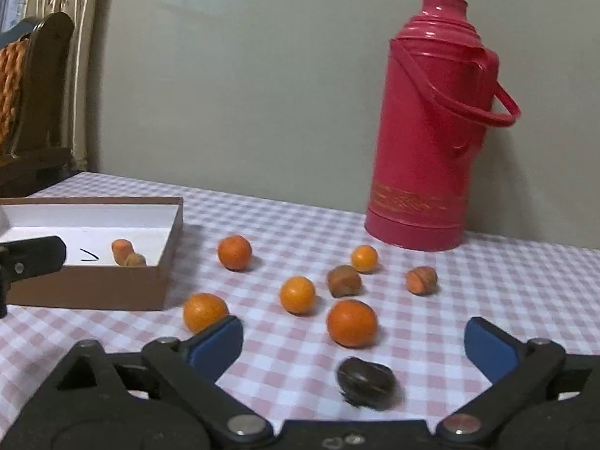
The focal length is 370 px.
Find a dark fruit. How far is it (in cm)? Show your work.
Pixel: (366, 383)
Edge pixels: (335, 376), (397, 393)
Size in the image = √((397 − 335)² + (393 − 376)²) = 64 px
Physical size ≈ 4.2 cm
Depth = focal length × physical size / size in the image = 370 × 4.2 / 64 = 24.3 cm
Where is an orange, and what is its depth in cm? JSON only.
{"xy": [352, 323], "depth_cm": 28.4}
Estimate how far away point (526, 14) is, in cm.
50.6
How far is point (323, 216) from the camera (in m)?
0.59
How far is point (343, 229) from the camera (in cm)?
55.3
